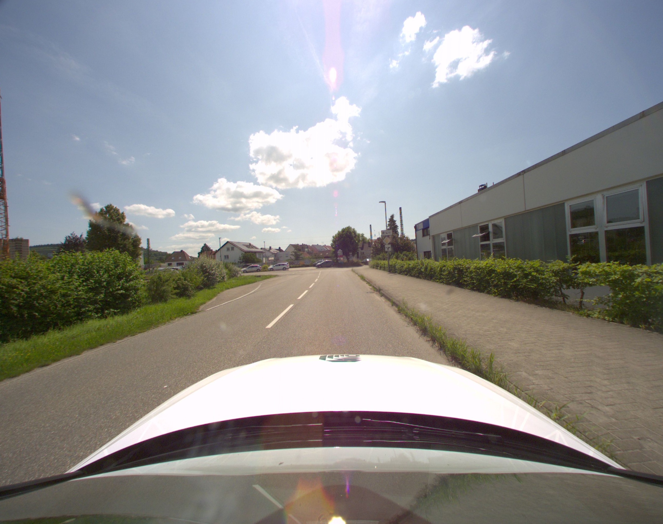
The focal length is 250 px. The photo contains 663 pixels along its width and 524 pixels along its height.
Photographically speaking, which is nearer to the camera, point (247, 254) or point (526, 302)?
point (526, 302)

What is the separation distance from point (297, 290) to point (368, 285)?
409 centimetres

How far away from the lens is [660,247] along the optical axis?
224 inches

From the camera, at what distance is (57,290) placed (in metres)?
7.32

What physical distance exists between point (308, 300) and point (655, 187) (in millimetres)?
9940

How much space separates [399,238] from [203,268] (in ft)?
91.9

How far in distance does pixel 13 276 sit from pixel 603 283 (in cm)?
1325

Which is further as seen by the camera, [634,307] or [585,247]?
[585,247]

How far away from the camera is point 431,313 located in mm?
6041

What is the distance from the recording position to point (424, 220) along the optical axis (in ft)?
102

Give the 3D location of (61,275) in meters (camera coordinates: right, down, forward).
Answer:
(-8.73, 0.47, 7.90)

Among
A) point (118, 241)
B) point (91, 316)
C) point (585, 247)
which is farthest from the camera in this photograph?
point (118, 241)

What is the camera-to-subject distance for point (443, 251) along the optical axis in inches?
770

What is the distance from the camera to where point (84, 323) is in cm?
753

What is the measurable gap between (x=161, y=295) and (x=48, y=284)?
17.6 ft

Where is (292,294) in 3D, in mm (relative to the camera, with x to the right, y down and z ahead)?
(-2159, 1651, 12347)

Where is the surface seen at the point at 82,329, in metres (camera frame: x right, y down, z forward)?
(-7.33, 1.95, 7.16)

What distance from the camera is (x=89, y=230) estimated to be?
34.4 m

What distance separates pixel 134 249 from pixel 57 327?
37.9 metres

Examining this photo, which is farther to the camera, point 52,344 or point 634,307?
point 52,344

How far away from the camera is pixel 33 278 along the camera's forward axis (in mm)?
6842

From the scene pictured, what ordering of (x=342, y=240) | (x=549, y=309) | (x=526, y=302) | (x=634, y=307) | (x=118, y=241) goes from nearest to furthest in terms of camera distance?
(x=634, y=307), (x=549, y=309), (x=526, y=302), (x=118, y=241), (x=342, y=240)

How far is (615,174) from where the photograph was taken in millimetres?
6426
